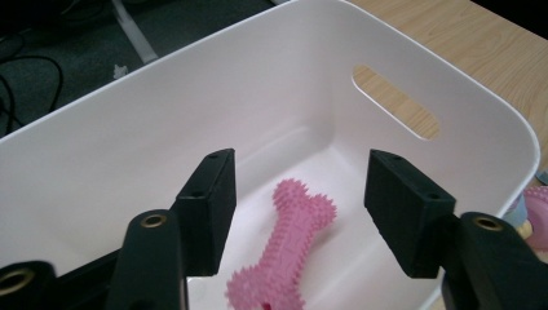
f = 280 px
Is the spiky pink bone toy at (291, 247) less than 92 millimeters out from the lens?
[a] Yes
[b] No
-> b
Determine the distance from the spot at (504, 163) to the spiky pink bone toy at (291, 247).
[a] 261 millimeters
[b] 83 millimeters
[c] 147 millimeters
-> c
How distant is the white bin at (160, 116) from the spot at (241, 137)?
[a] 31 millimeters
[b] 53 millimeters
[c] 90 millimeters
-> c
Say whether the white bin at (160, 116) sits closer to the lens than the spot at (241, 137) does.
[a] Yes
[b] No
-> a
does the spot at (189, 118) sit further than 400 millimeters away from the lens
[a] No
[b] Yes
-> a
What depth would a depth sensor at the camera report for the spot at (504, 163)?
[a] 154 millimeters
[b] 220 millimeters
[c] 108 millimeters
-> a
